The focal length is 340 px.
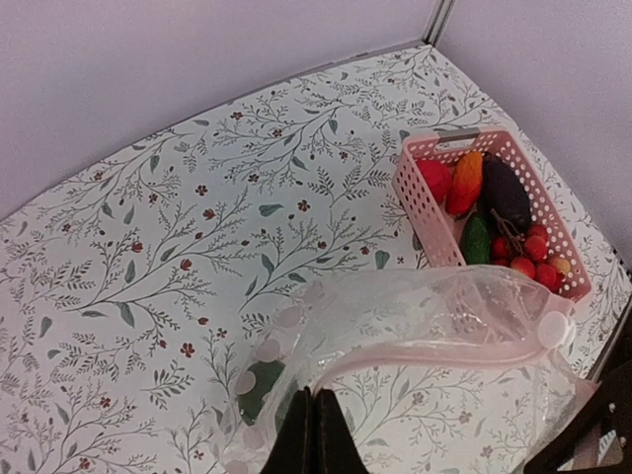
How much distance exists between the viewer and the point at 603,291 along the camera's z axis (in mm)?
449

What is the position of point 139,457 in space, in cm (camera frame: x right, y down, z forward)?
(-19.9, 25.9, 29.3)

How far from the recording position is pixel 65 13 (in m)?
0.250

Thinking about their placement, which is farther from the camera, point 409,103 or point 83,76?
point 409,103

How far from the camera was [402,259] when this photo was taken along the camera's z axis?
0.434 m

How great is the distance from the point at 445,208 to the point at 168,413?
1.489 ft

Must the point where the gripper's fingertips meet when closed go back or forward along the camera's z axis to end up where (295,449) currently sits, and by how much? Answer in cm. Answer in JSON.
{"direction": "back", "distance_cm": 3.0}

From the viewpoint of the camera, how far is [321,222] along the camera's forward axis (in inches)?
17.46

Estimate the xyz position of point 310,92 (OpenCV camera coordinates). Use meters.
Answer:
(-0.004, -0.242, 0.547)

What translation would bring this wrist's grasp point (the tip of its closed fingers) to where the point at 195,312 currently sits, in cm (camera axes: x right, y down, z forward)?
(-14.0, 4.3, 28.2)

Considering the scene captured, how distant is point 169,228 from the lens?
1.365 feet

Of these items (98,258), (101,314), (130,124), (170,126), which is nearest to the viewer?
(101,314)

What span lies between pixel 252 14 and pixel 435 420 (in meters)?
0.601

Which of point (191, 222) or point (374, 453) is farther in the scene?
point (191, 222)

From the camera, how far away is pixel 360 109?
54.3 centimetres

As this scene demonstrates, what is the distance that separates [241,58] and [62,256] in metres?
0.401

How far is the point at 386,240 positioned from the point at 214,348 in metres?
0.257

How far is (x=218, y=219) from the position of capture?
0.429 meters

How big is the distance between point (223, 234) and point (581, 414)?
1.336 ft

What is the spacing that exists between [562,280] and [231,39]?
0.606m

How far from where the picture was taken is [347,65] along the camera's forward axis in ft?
1.938

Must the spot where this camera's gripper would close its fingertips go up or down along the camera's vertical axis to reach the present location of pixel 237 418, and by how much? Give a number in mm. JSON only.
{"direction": "down", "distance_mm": 152}

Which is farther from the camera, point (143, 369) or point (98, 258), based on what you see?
point (98, 258)

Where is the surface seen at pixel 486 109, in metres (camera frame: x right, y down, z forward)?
(0.354, -0.253, 0.594)

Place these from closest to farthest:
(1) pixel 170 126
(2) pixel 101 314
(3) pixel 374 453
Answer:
1. (3) pixel 374 453
2. (2) pixel 101 314
3. (1) pixel 170 126

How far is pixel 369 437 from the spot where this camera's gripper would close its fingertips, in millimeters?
310

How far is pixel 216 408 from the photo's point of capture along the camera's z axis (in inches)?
13.09
